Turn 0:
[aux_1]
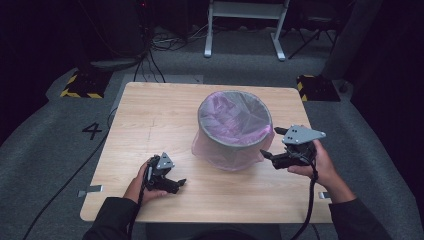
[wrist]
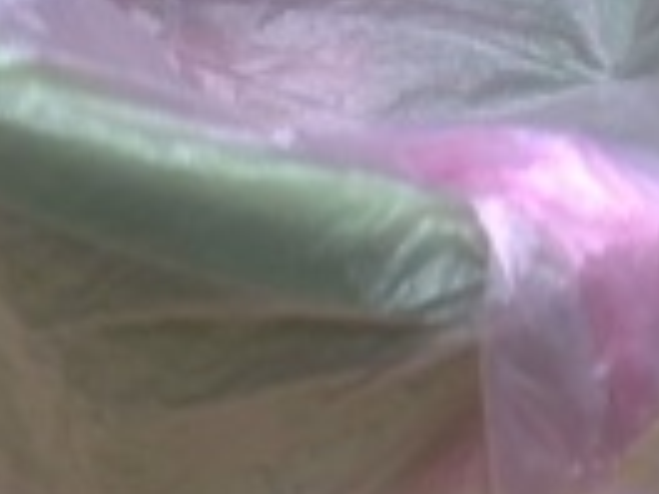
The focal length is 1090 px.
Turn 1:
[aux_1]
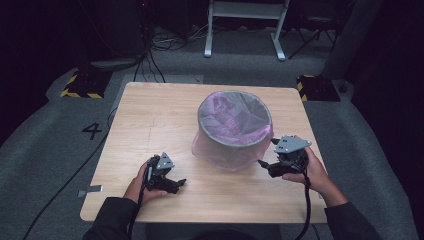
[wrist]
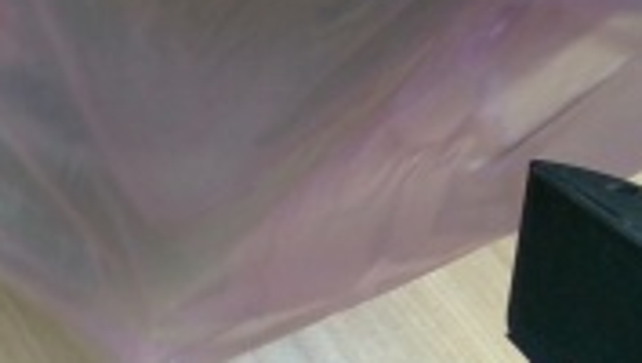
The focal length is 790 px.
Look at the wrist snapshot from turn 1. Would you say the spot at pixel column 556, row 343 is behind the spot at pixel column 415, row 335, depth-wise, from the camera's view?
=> nope
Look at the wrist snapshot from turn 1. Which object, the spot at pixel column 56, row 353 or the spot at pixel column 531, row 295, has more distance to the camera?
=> the spot at pixel column 56, row 353
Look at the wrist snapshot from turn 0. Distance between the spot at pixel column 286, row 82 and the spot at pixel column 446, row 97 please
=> 1.1 inches
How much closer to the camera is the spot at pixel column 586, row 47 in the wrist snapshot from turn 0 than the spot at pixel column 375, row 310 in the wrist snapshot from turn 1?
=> 2.3 inches
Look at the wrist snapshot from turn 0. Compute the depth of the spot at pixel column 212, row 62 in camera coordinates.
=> 7.4 inches
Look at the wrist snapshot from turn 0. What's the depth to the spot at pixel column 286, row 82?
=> 7.4 inches
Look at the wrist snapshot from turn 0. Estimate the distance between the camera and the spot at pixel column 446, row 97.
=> 7.5 inches
